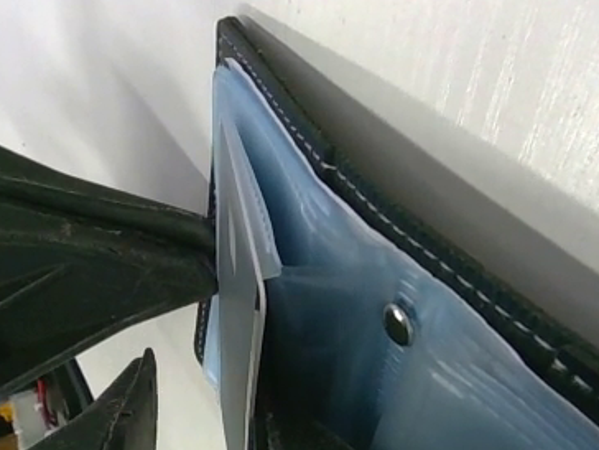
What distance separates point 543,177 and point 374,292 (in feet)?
0.090

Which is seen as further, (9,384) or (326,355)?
(9,384)

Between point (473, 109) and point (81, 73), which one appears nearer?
point (473, 109)

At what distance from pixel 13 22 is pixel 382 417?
332mm

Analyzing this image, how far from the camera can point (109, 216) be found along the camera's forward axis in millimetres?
153

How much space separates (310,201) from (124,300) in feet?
0.235

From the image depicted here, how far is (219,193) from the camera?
140 millimetres

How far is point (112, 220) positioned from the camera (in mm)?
154

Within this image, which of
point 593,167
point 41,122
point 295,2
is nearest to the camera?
point 593,167

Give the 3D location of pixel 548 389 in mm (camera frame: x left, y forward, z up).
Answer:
(-28, 75, -19)

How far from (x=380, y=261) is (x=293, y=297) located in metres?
0.022

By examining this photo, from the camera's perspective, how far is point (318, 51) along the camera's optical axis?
0.398 ft

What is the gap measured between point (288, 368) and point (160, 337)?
0.416 feet

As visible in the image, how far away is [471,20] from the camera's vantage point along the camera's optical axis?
9.2 cm

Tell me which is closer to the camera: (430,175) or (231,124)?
(430,175)

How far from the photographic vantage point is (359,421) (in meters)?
0.103

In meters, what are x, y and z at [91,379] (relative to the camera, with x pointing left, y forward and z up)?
(0.122, 0.363, -0.091)

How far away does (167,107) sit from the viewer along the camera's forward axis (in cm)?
18.7

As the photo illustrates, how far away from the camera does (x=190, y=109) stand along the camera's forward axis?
0.174m

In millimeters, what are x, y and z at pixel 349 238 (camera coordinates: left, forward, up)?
(-7, 101, -2)

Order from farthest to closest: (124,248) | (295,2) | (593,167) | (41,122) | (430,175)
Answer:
(41,122)
(124,248)
(295,2)
(430,175)
(593,167)

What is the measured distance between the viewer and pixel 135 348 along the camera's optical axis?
26.7cm
